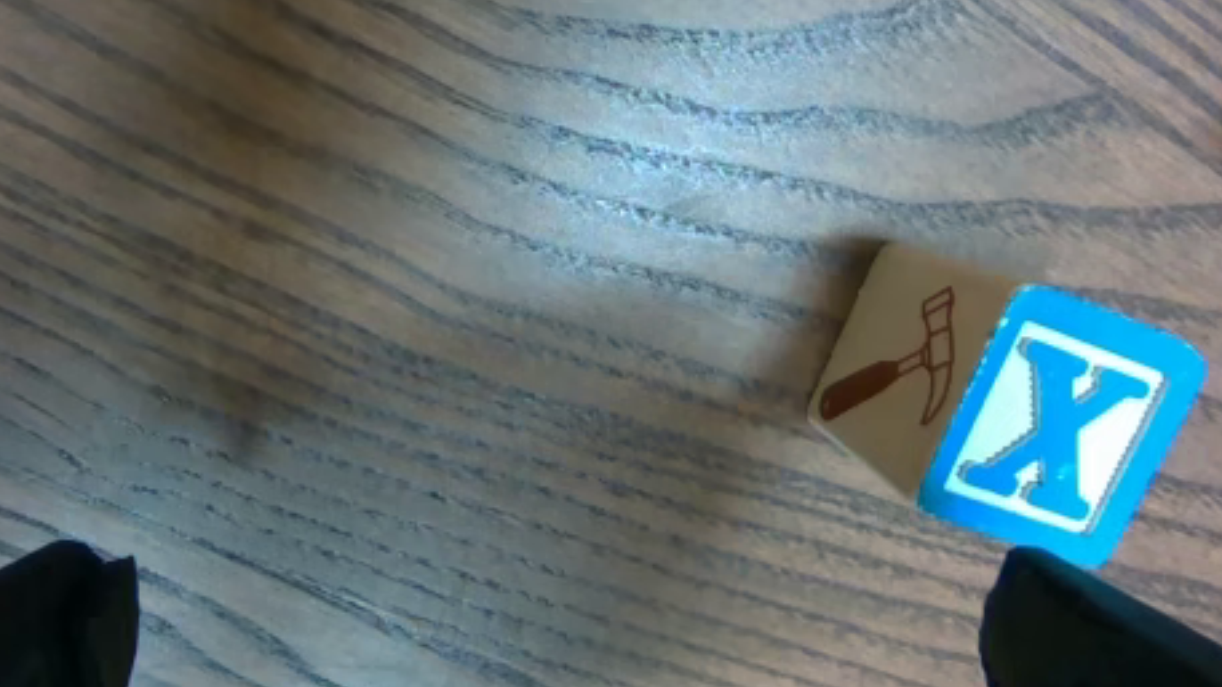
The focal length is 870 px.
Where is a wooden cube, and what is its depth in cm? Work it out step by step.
Location: (1009, 396)
Edge pixels: (954, 519), (1048, 289)
Apparent size = sqrt((1048 - 954)^2 + (519 - 289)^2) = 248 px
Physical size: about 3.0 cm
Depth = focal length * physical size / apparent size = 870 * 3.0 / 248 = 10.5 cm
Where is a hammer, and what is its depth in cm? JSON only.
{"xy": [865, 383], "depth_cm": 12.3}
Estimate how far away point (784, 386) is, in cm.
13.5
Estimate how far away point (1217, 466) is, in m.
0.15
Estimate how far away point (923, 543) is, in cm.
14.4
